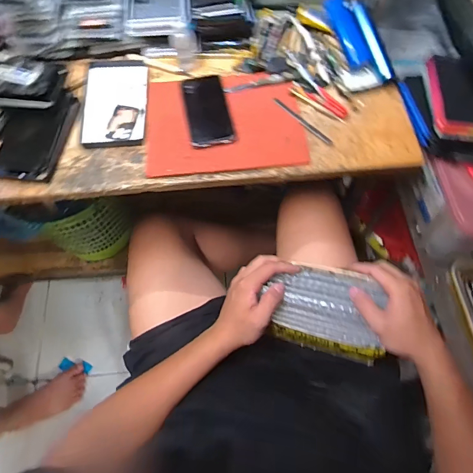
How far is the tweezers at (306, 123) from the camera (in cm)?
61.0
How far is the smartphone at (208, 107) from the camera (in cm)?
62.7
